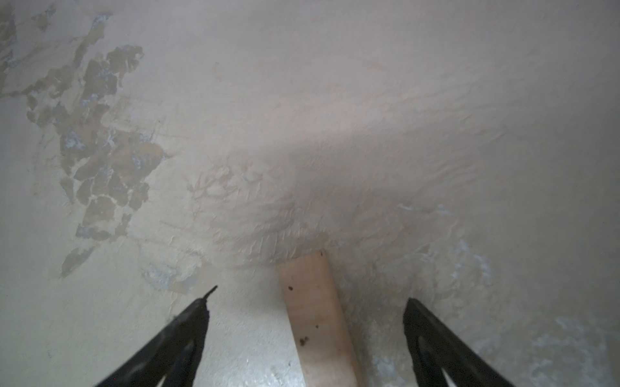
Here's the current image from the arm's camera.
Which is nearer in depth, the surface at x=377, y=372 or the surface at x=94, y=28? The surface at x=377, y=372.
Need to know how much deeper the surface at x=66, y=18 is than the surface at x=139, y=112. 3.4 centimetres.
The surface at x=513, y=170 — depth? 10.8 centimetres.
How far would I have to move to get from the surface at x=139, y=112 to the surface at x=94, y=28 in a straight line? 9.8 centimetres.
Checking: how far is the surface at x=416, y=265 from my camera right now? 11.2 centimetres.
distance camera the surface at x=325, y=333 10.4 centimetres.
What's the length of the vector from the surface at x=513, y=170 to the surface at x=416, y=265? 6.5 centimetres.
